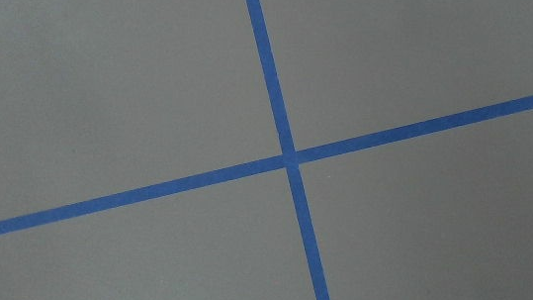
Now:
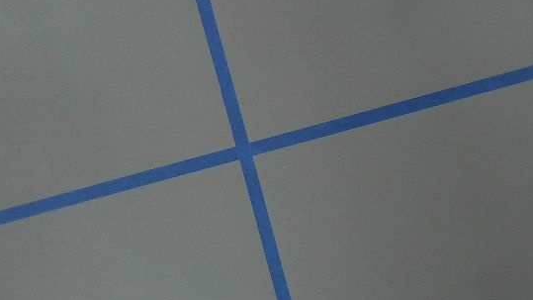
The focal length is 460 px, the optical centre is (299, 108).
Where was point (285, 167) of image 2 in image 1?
[329, 176]
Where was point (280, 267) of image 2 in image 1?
[321, 274]
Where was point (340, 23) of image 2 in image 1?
[388, 38]
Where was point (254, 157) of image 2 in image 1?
[300, 166]
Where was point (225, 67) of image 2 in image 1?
[275, 77]
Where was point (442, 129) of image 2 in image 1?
[483, 144]
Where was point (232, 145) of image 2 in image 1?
[279, 152]
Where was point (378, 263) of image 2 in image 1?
[417, 273]
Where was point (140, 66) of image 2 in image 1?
[193, 74]
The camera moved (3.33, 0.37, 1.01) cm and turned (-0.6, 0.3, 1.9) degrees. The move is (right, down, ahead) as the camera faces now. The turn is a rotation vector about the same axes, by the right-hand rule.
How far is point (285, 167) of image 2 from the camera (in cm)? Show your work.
Same point in image 1: (329, 176)
Lens distortion: small
Corrected for the turn = (329, 176) rotated by (0.6, -0.3, -1.9) degrees = (329, 170)
Shift in x = 329 - 285 = 44 px
Pixels from centre = 329 - 299 = 30 px
Depth = (focal length * move right - pixels from centre * move ahead) / shift = (460 * 3.33 - 30 * 1.01) / 44 = (1531.8 - 30.3) / 44 = 1501.5 / 44 = 34.1 cm
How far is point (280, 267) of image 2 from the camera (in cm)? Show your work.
Same point in image 1: (321, 274)
Lens distortion: small
Corrected for the turn = (321, 274) rotated by (0.6, -0.3, -1.9) degrees = (324, 268)
Shift in x = 324 - 280 = 44 px
Pixels from centre = 324 - 299 = 25 px
Depth = (focal length * move right - pixels from centre * move ahead) / shift = (460 * 3.33 - 25 * 1.01) / 44 = (1531.8 - 25.25) / 44 = 1506.55 / 44 = 34.2 cm
